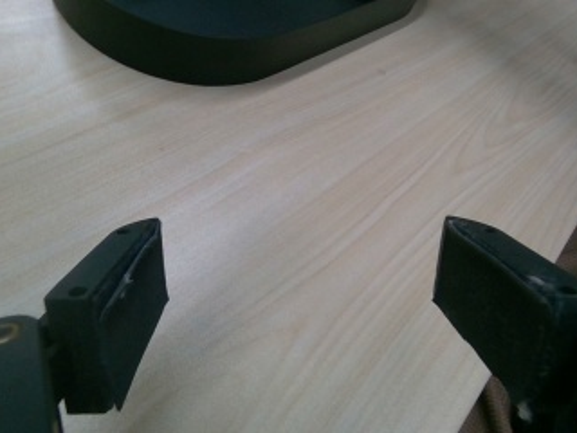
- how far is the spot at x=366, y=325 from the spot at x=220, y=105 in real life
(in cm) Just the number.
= 12.7
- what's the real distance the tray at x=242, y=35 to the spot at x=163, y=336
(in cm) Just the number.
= 13.9
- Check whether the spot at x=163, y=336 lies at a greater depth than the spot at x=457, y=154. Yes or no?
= No
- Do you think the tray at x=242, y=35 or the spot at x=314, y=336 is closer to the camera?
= spot at x=314, y=336
